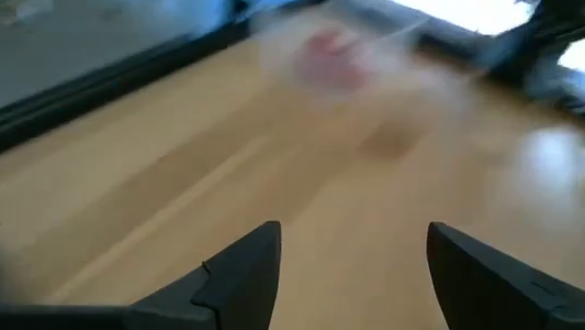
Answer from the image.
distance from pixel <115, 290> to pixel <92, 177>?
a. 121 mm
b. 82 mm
a
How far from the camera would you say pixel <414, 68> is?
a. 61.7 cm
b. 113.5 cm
a
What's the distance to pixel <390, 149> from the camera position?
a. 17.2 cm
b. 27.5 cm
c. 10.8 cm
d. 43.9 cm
d
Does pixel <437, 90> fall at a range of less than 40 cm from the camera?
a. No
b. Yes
a
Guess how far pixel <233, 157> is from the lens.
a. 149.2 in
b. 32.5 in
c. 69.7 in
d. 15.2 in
d
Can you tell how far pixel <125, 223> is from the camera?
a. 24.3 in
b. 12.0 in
b
